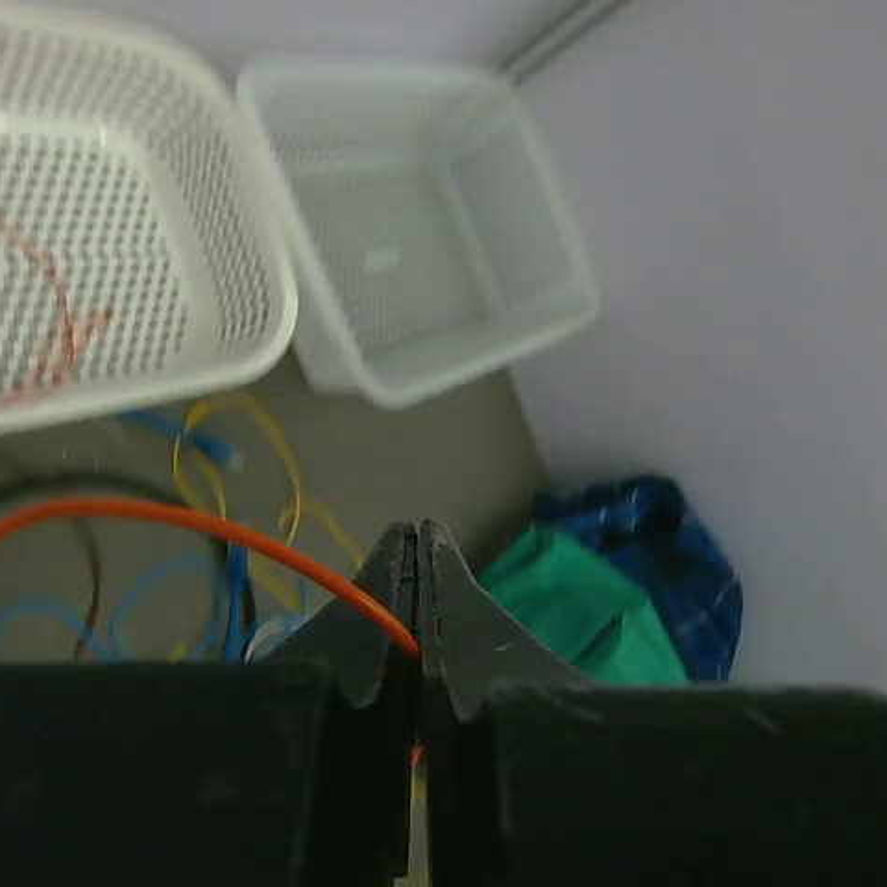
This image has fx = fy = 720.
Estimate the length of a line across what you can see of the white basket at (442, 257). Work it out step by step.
True span ≈ 27.6 cm
Edges: (389, 65), (461, 383)
Apparent span = √((461 - 389)² + (383 - 65)²) = 326 px
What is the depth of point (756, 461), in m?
0.676
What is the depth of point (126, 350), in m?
0.500
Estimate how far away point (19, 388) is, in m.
0.449
